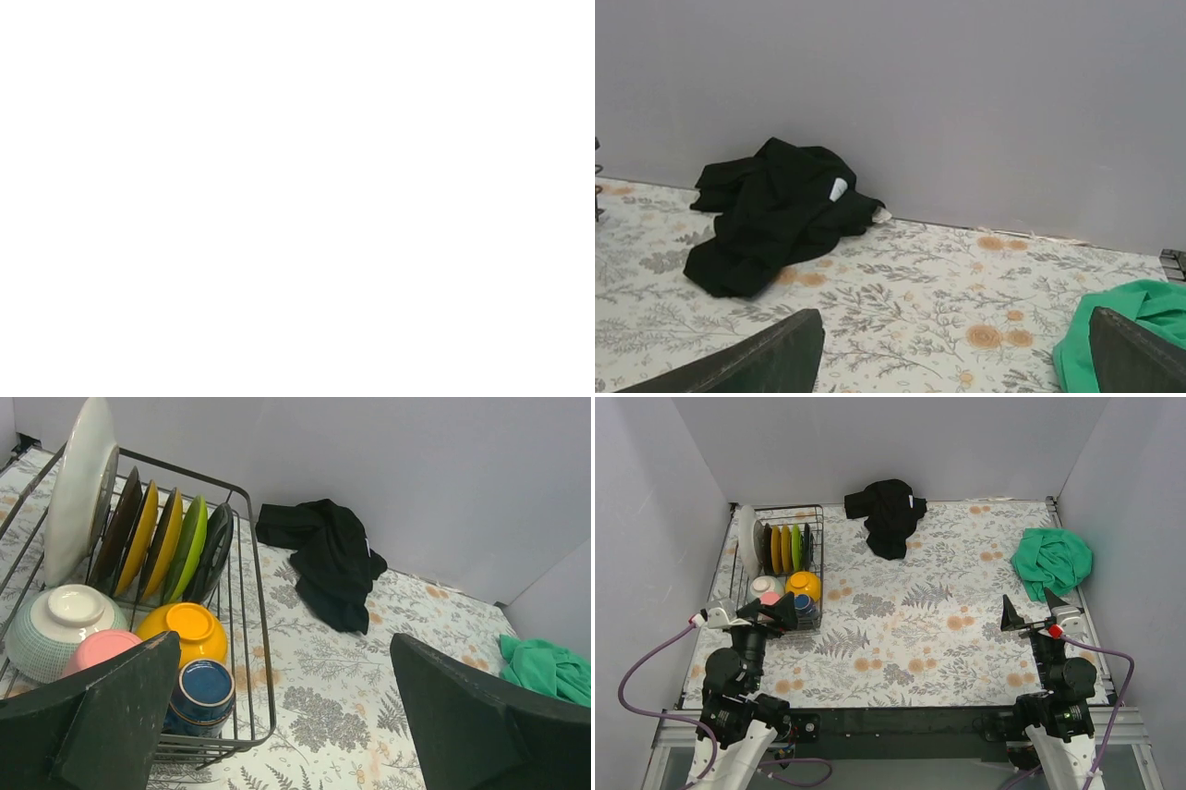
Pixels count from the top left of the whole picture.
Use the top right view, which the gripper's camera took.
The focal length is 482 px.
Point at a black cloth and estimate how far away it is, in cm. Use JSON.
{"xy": [771, 210], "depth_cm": 61.4}
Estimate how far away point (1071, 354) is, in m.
0.46
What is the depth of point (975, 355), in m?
0.50
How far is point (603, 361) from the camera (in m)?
0.45
